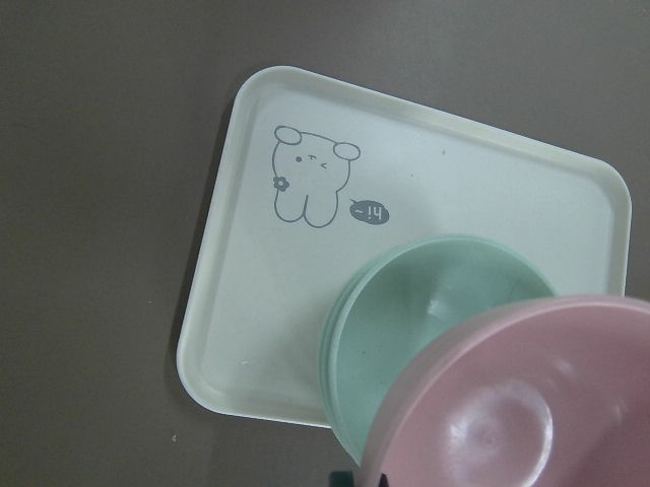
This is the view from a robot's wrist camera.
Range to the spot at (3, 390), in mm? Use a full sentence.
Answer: The depth of the spot at (3, 390) is 260 mm.
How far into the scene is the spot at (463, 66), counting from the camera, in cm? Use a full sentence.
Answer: The estimated depth of the spot at (463, 66) from the camera is 35.0 cm.
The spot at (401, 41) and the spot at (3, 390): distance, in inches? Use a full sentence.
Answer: The actual distance between the spot at (401, 41) and the spot at (3, 390) is close to 13.2 in.
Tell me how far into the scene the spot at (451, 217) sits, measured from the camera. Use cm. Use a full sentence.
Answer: The spot at (451, 217) is at a depth of 33.5 cm.
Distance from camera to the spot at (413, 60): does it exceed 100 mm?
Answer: Yes
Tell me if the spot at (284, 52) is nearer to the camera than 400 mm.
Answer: Yes
